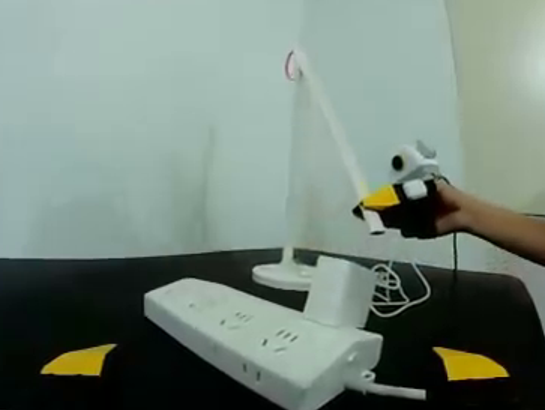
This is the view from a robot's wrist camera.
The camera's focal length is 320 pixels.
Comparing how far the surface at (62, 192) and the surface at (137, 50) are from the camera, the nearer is the surface at (62, 192).
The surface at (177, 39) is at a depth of 25.7 inches.
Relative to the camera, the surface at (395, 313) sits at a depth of 14.0 inches.
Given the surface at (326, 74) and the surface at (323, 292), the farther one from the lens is the surface at (326, 74).
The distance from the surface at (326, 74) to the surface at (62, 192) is 34.6 inches.
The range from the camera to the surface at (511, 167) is 24.6 inches.
